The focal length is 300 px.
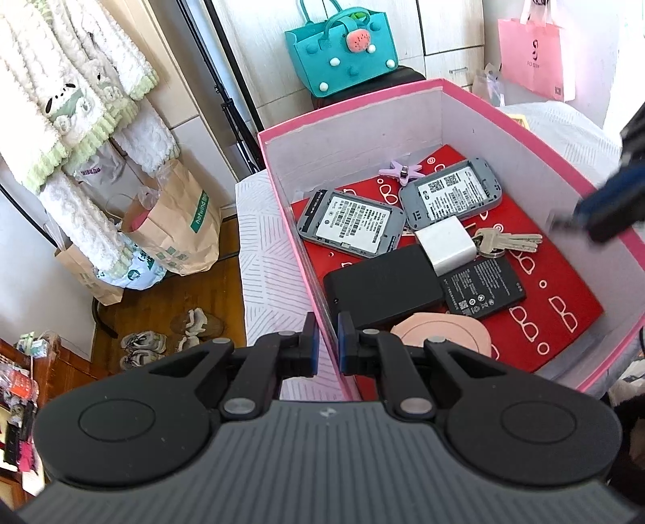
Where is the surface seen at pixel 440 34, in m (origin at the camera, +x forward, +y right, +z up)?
(0.908, 0.462, 0.862)

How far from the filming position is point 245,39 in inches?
29.68

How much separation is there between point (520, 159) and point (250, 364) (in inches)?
10.25

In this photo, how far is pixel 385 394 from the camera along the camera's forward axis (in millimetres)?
67

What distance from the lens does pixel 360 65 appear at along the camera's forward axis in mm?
775

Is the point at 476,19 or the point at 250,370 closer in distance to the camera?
the point at 250,370

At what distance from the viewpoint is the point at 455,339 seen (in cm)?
18.2

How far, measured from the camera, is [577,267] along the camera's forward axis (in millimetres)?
185

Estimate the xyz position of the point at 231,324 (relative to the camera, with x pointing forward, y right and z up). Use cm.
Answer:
(105.3, -34.0, -27.3)

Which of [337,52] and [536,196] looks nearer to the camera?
[536,196]

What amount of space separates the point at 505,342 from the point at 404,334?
83 millimetres

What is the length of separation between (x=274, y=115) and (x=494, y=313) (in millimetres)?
990

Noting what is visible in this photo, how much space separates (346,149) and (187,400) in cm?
29.0

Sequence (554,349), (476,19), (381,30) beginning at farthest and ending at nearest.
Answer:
(476,19) → (381,30) → (554,349)

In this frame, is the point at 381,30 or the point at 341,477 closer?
the point at 341,477

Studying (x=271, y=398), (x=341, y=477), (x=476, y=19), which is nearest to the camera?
(x=341, y=477)

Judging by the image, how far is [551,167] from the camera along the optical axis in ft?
0.597

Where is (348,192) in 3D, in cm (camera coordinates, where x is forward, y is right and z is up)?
(32.5, 2.7, 6.3)

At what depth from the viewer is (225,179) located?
4.026 ft

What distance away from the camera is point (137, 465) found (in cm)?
3.7

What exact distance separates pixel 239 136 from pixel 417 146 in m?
1.058

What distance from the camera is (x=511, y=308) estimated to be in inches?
8.00

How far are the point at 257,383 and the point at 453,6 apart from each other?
1355mm
